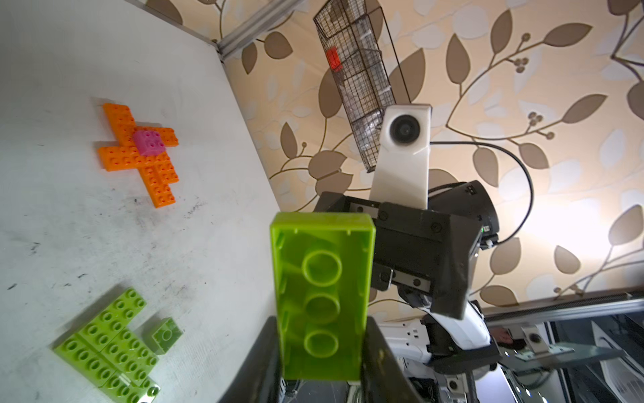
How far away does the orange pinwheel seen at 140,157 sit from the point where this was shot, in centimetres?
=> 35.5 centimetres
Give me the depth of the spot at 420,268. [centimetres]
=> 19.3 centimetres
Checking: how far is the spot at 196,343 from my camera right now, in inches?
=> 14.4 inches
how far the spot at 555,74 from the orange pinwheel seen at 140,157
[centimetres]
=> 90.5 centimetres
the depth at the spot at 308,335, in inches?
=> 3.0 inches
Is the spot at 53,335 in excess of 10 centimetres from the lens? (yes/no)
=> yes
